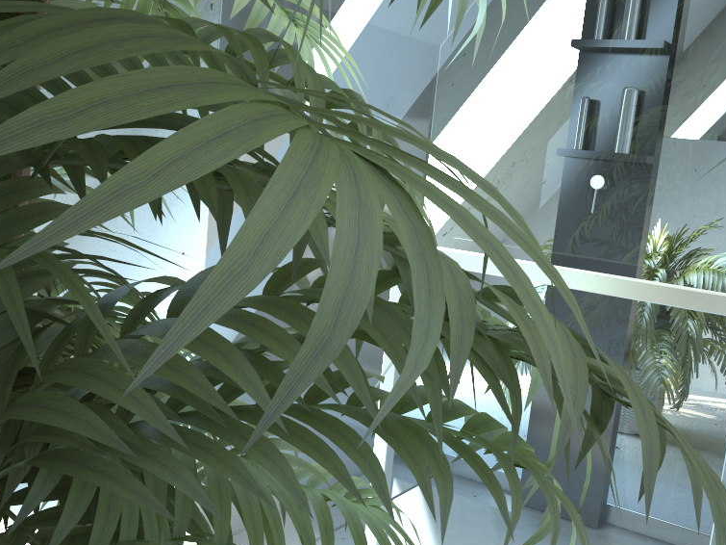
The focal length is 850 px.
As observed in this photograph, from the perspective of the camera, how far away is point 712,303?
1.25 meters

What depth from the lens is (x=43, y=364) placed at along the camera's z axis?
45 centimetres

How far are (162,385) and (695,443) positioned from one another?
1.19 meters

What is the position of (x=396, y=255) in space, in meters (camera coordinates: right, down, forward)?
(0.02, -0.01, 0.44)

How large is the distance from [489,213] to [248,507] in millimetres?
335

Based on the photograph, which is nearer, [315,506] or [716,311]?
[315,506]

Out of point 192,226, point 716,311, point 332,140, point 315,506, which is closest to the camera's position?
point 332,140

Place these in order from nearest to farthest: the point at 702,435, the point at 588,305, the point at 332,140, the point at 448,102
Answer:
the point at 332,140 < the point at 702,435 < the point at 588,305 < the point at 448,102

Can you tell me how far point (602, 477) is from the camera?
149 cm

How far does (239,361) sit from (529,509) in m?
1.29

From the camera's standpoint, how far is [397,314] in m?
0.43

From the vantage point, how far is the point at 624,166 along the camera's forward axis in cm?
144

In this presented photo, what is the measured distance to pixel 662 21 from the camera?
1389 mm

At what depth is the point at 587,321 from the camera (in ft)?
4.88

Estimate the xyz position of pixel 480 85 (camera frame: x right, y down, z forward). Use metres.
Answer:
(0.21, -0.34, 1.57)

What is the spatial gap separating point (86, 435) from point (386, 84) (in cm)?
139

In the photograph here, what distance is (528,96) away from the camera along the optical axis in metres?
1.52

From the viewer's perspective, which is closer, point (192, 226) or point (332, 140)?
point (332, 140)

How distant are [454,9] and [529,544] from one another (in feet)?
4.01

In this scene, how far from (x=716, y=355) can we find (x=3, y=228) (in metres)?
1.20

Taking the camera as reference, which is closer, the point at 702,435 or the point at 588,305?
the point at 702,435

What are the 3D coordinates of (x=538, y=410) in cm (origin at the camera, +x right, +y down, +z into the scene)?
(32, 25, 155)

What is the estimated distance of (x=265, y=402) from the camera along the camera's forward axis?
390mm
